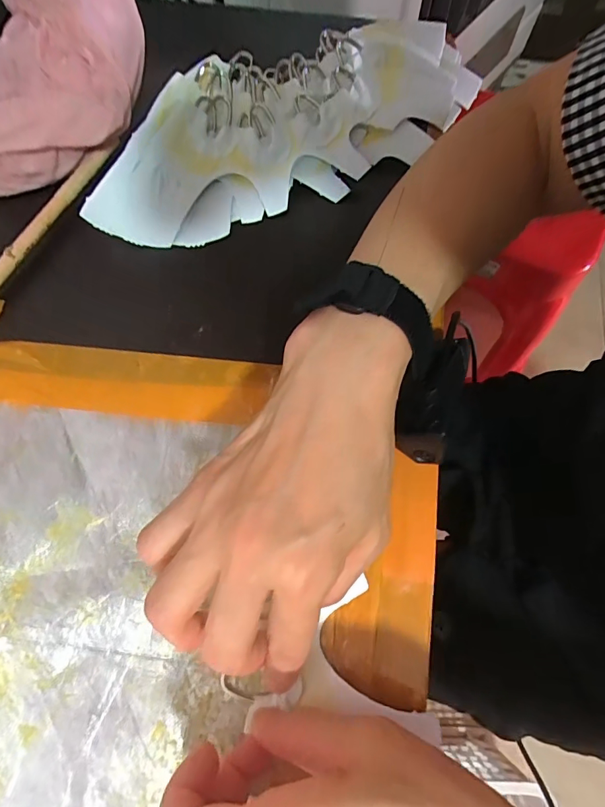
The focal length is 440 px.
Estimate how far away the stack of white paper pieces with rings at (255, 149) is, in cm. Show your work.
Endpoints: (80, 209), (479, 78)
True span: about 28.7 cm
Span in pixels = sqrt((479 - 80)^2 + (209 - 78)^2) = 420 px
Distance from the camera = focal length * true span / span in pixels = 440 * 28.7 / 420 = 30.1 cm
